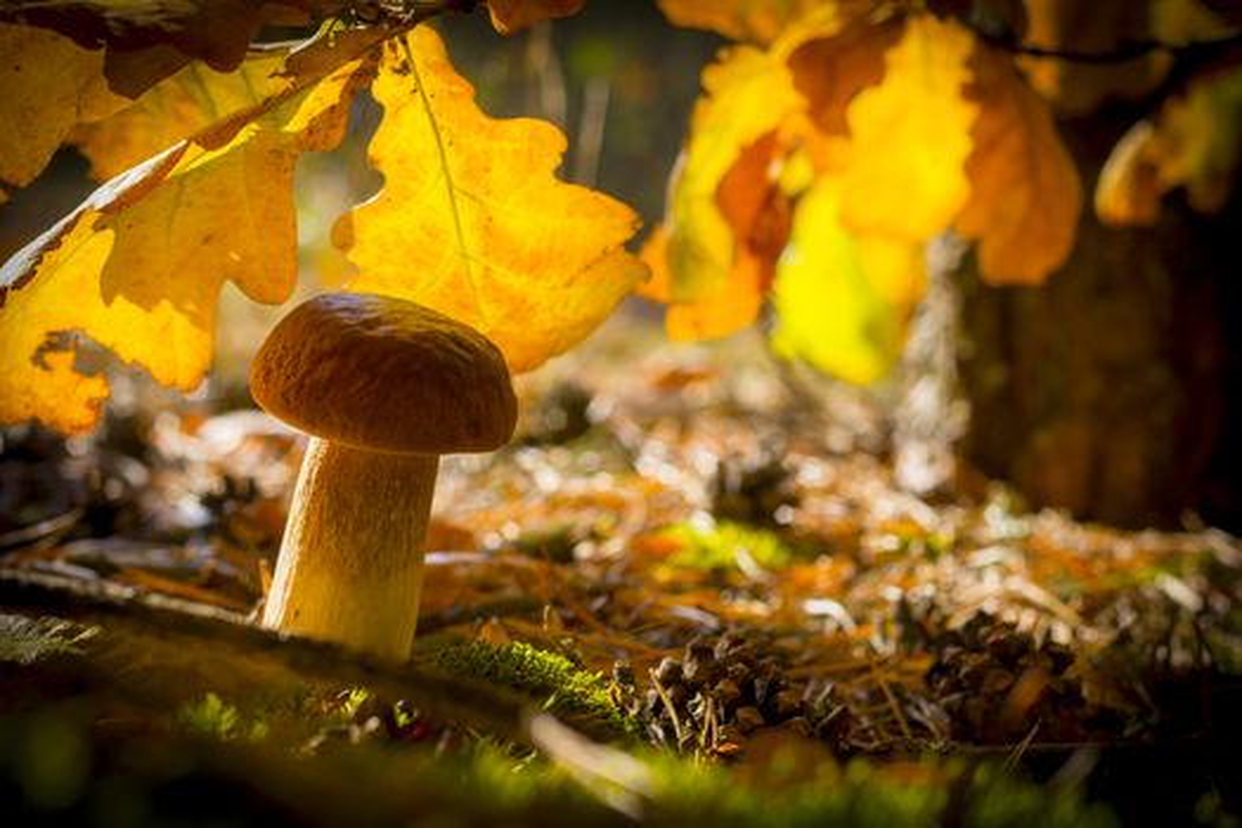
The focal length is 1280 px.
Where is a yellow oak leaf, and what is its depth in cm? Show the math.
Pixel: (483, 216)
Edges: (372, 88), (587, 332)
Size in the image = √((587 - 372)² + (332 - 88)²) = 325 px
Physical size ≈ 10.0 cm
Depth = focal length × physical size / size in the image = 1280 × 10.0 / 325 = 39.4 cm
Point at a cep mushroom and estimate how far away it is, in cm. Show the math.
Pixel: (370, 455)
Edges: (341, 639), (398, 299)
Size in the image = √((398 - 341)² + (639 - 299)²) = 345 px
Physical size ≈ 9.6 cm
Depth = focal length × physical size / size in the image = 1280 × 9.6 / 345 = 35.6 cm
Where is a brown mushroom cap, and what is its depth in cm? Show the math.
Pixel: (384, 377)
Edges: (259, 353), (516, 403)
Size in the image = √((516 - 259)² + (403 - 353)²) = 262 px
Physical size ≈ 7.1 cm
Depth = focal length × physical size / size in the image = 1280 × 7.1 / 262 = 34.7 cm
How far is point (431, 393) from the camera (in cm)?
34.1
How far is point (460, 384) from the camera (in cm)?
34.7
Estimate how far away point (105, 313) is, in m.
0.38
